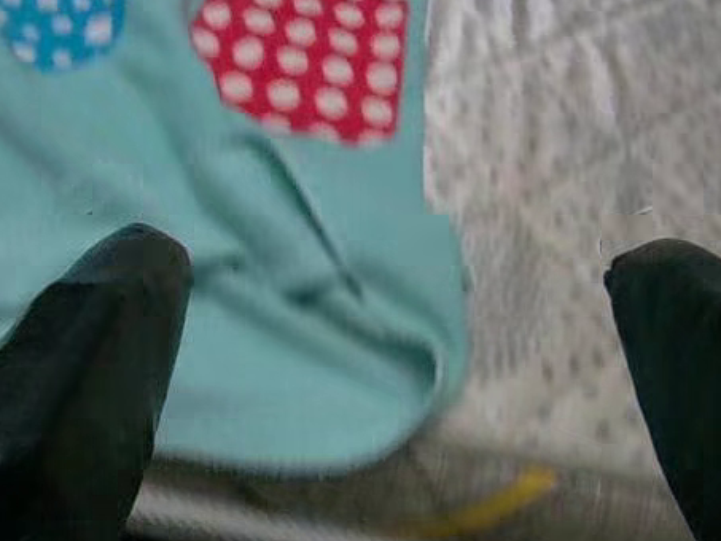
Pixel [427, 193] lies at roughly 36.4 cm from the camera.
By my estimate, pixel [350, 88] is 39.1 cm from the camera.
Between pixel [463, 331] and pixel [139, 207], the distance is 16.1 cm.
A string stretched from pixel [327, 529] to pixel [427, 193] would measure 18.3 cm.
